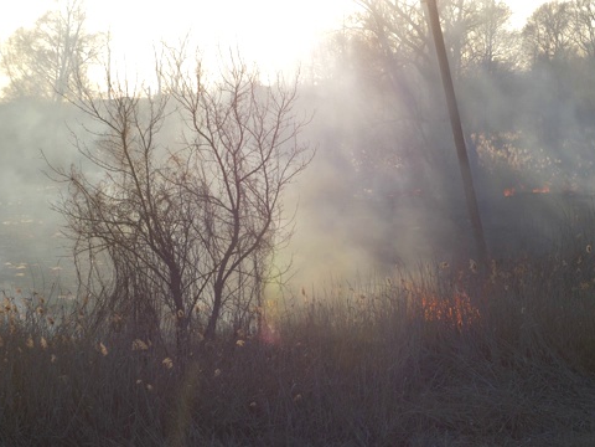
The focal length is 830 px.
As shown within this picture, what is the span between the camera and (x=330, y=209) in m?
28.0

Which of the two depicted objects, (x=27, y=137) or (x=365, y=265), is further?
(x=27, y=137)

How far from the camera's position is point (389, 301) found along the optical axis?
7872 millimetres

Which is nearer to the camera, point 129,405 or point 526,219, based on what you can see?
point 129,405

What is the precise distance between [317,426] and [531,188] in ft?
77.8

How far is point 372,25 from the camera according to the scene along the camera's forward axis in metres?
24.5

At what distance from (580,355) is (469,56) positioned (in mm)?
22465

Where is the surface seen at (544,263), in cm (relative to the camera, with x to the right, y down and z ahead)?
(290, 47, 969)

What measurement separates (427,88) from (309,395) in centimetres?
2248

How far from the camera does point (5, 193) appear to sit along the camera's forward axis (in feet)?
110

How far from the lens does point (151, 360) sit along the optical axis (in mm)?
5791

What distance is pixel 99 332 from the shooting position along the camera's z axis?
6612 millimetres

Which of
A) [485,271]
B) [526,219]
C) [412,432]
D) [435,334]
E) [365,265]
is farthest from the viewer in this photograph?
[526,219]

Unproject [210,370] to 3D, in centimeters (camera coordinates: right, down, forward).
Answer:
(-61, 103, 588)

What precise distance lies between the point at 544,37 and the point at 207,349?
136 feet

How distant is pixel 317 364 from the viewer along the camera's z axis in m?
6.01

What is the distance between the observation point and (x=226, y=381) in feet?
18.6

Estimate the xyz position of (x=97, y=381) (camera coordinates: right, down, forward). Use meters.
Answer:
(-1.29, 1.02, 5.43)

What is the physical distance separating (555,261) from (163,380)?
18.3 ft

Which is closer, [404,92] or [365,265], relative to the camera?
[365,265]

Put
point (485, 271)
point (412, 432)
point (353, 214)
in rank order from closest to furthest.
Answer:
point (412, 432)
point (485, 271)
point (353, 214)

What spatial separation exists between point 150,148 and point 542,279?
4.11m

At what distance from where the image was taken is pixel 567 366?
611 centimetres
